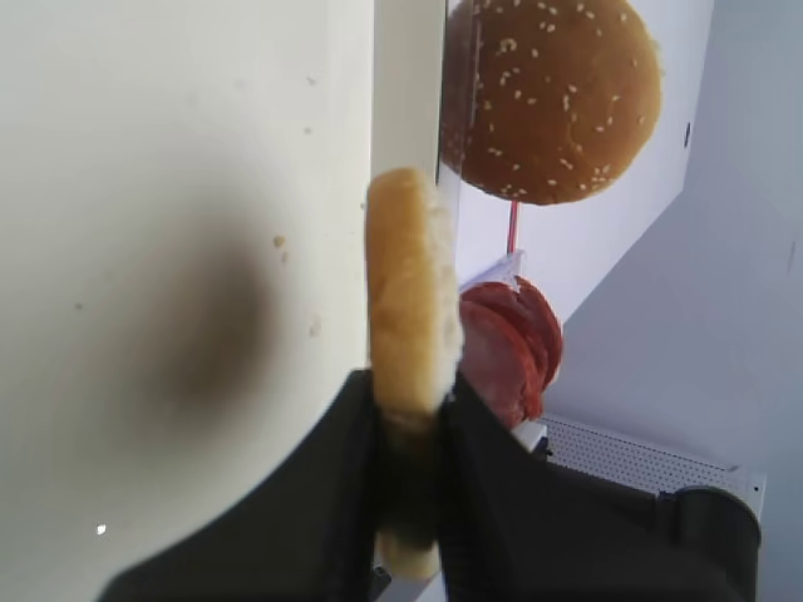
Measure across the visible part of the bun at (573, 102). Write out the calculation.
Real span ≈ 8.0 cm
Edge pixels: (444, 102), (660, 102)
Span in pixels = 660 - 444 = 216 px
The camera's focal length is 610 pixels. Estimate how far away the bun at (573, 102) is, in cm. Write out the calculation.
Distance = focal length * real span / span in pixels = 610 * 8.0 / 216 = 22.6 cm
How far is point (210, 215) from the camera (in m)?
0.164
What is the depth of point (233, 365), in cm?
18.3
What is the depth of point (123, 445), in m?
0.153
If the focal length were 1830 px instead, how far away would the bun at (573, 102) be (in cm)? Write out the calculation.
Distance = focal length * real span / span in pixels = 1830 * 8.0 / 216 = 67.8 cm
